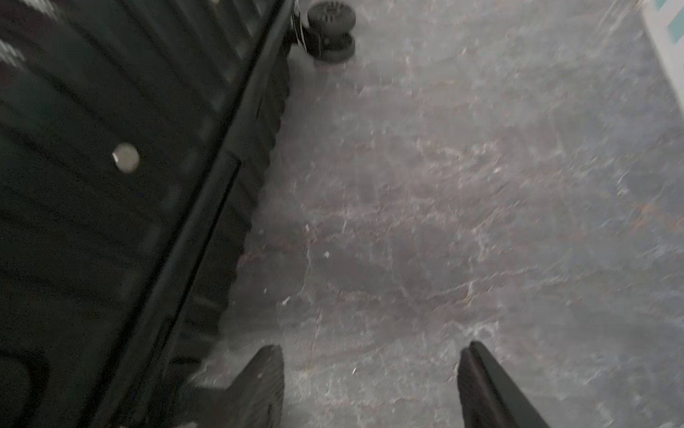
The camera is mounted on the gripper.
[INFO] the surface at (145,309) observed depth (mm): 173
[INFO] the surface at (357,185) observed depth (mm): 313
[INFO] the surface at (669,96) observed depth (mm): 316
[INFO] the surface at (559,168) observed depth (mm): 297
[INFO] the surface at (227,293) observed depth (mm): 282
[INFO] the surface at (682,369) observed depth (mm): 228
